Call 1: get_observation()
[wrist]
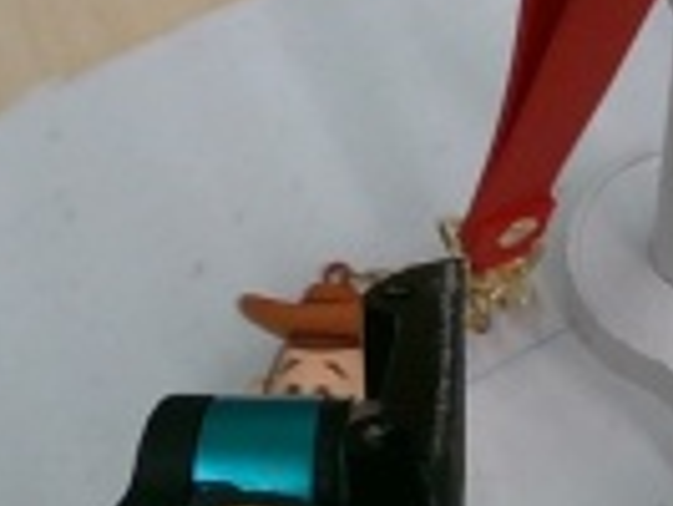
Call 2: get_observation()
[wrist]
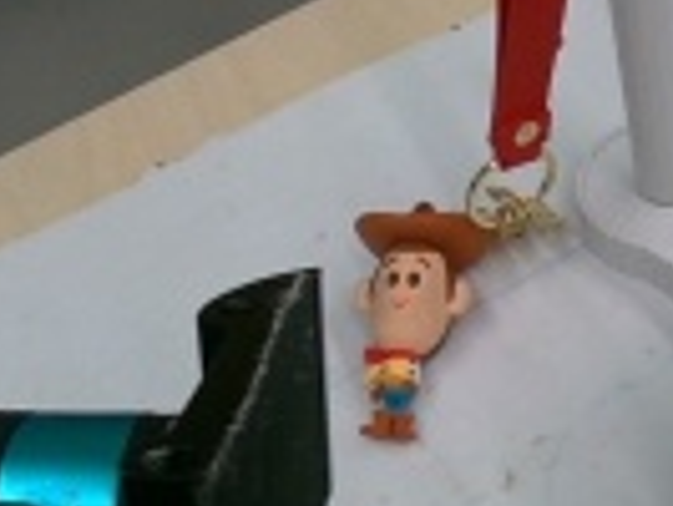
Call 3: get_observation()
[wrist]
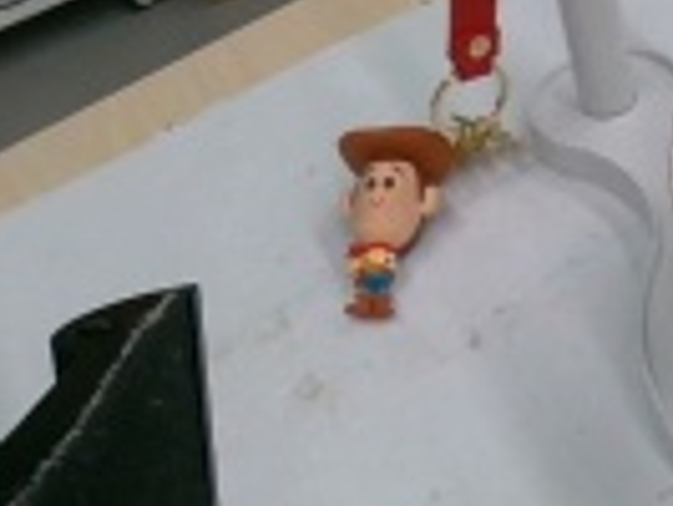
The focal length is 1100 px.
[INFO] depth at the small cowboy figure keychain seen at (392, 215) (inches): 15
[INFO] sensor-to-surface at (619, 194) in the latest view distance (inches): 14
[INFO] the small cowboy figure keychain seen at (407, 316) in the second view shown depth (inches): 13
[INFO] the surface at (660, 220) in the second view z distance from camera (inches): 13
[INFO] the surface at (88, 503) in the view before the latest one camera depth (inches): 3
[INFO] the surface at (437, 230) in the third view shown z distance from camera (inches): 15
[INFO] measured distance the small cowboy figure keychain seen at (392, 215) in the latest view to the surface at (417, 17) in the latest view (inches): 6
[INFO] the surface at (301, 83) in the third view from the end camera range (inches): 12
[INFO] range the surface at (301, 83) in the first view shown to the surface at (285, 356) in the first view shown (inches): 4
